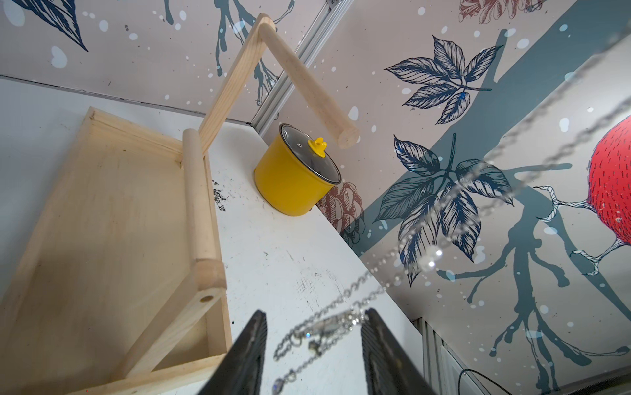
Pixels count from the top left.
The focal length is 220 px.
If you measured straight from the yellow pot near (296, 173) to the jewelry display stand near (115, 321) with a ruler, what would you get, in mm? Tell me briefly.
303 mm or so.
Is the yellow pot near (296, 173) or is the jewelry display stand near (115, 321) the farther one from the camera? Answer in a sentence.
The yellow pot is the farther one.
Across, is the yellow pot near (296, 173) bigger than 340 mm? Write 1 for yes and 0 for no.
0
